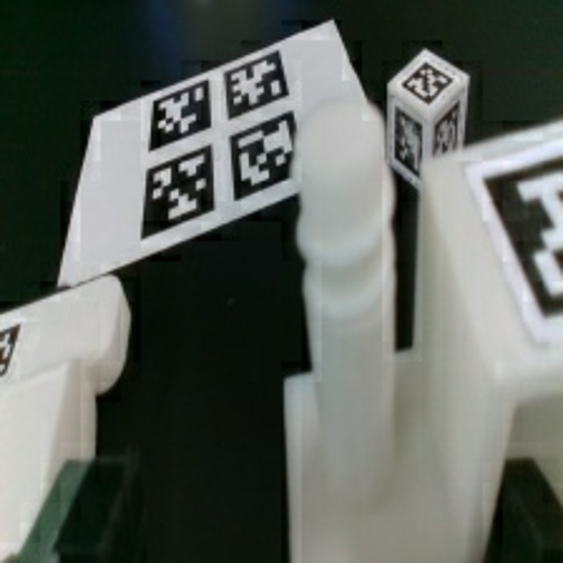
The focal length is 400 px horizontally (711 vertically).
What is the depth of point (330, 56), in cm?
31.7
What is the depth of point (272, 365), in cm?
18.8
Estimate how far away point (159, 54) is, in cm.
37.9
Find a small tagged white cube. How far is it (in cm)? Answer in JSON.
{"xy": [426, 101], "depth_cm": 21.1}
